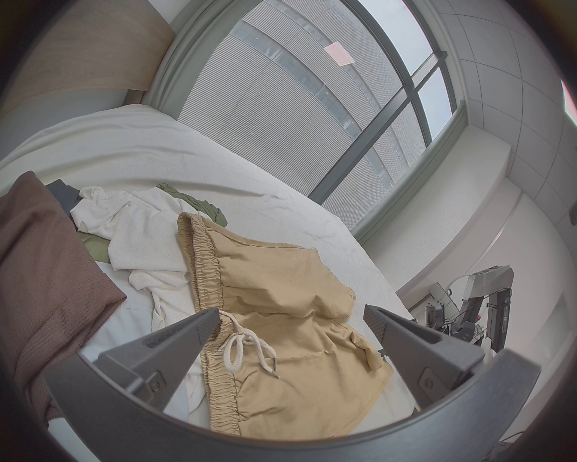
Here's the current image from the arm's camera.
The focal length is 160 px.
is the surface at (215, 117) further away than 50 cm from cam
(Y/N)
Y
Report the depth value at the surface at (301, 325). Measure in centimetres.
It's about 26.7 cm away.
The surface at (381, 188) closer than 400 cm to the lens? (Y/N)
Y
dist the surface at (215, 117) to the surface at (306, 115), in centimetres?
It comes to 66.9 cm.
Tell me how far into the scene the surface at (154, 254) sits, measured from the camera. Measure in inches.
It's 6.0 in away.
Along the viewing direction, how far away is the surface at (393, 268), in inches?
66.2 in.
